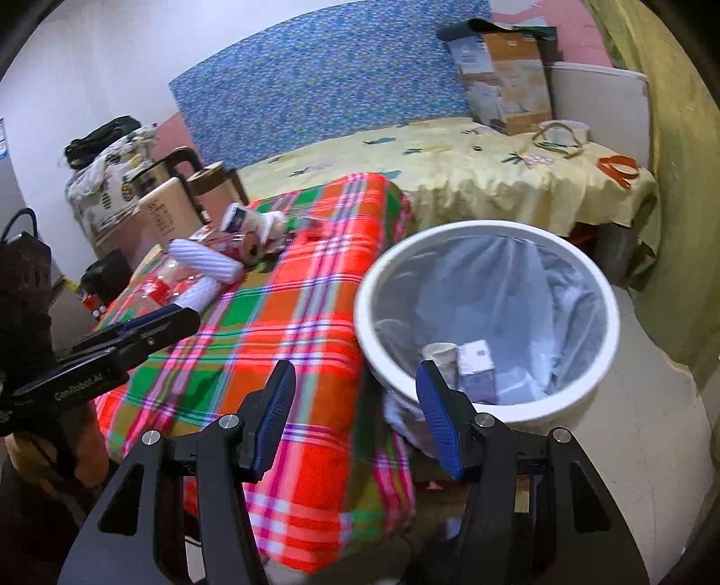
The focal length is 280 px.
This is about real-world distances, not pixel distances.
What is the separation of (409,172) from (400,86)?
91.4cm

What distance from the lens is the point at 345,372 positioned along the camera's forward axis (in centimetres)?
20.9

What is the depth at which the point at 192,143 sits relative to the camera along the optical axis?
1347 millimetres

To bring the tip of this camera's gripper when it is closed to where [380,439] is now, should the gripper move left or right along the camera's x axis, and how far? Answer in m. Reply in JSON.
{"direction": "right", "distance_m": 0.027}

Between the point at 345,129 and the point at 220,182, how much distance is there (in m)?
1.132

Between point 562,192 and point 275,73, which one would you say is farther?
point 275,73

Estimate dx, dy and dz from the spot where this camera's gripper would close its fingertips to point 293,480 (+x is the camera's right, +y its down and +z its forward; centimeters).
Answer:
(-3.8, 7.9, 1.7)

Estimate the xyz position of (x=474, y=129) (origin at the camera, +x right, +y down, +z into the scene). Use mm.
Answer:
(586, -811, 1043)

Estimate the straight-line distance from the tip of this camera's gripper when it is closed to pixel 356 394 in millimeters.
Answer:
88

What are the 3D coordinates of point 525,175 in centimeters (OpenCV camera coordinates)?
(44.0, -31.3, 54.5)

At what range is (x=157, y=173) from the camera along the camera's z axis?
0.479 meters

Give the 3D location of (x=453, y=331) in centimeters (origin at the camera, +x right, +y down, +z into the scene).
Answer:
(12.9, 4.0, 33.2)

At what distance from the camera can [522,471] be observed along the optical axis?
0.057 m

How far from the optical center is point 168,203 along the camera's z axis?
1.678 ft

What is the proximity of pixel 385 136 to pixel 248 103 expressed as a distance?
823mm

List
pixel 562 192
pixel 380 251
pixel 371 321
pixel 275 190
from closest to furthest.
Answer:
1. pixel 371 321
2. pixel 380 251
3. pixel 562 192
4. pixel 275 190

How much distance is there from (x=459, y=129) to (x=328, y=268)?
122.9 centimetres

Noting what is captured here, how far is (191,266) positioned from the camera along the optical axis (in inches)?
12.29

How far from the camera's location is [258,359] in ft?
0.761

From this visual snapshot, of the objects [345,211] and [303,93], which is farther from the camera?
[303,93]

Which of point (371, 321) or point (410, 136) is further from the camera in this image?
point (410, 136)

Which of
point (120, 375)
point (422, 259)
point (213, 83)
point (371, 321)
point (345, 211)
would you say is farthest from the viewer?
point (213, 83)

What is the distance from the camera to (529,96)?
786 mm

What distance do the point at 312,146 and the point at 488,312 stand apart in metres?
1.397

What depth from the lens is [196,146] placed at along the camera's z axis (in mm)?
1368

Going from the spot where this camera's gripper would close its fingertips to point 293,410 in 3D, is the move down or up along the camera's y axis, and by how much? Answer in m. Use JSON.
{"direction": "down", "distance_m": 0.044}

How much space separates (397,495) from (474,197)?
63.2 cm
